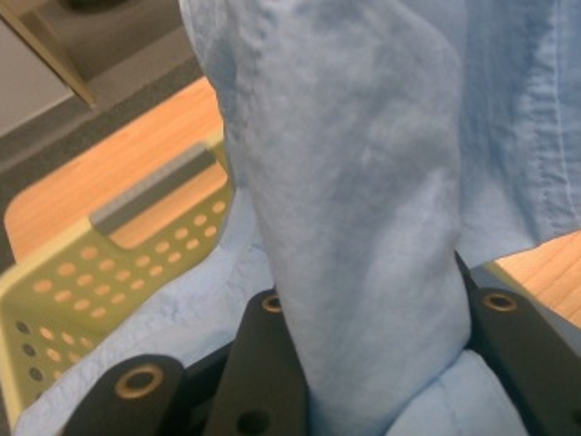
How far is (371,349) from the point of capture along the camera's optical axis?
61mm

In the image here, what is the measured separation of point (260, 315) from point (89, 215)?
0.190 metres

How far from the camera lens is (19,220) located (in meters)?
0.367

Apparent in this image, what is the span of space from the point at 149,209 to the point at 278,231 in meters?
0.200

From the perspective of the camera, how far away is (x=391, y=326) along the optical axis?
0.061 m

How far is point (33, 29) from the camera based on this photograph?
128.0 centimetres

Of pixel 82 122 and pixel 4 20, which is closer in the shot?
pixel 4 20

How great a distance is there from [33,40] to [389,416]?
1482 mm

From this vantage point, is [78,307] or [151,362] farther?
[78,307]

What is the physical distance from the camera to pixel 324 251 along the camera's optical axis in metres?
0.060

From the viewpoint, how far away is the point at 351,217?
6.0 centimetres

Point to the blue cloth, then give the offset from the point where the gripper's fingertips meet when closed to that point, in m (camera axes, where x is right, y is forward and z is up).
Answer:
(374, 198), offset (-0.006, -0.052, 0.010)

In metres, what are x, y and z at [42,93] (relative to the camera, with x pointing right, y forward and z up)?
(-0.784, 1.315, 0.396)

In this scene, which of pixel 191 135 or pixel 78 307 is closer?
pixel 78 307

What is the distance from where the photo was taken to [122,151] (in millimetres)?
380

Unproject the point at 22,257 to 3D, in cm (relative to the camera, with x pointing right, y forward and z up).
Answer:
(-22.1, 34.5, -3.2)

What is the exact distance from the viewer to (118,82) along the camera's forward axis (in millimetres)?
1437
